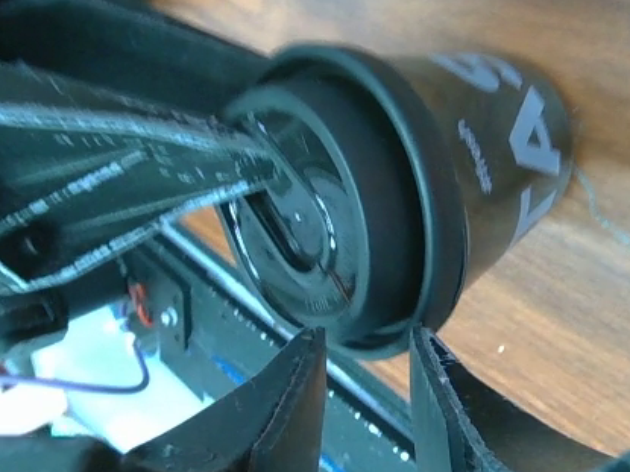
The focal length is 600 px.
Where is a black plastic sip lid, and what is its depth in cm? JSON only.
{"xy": [325, 243], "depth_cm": 15.4}
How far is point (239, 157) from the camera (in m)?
0.156
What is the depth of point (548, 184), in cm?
19.4
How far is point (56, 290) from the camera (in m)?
0.448
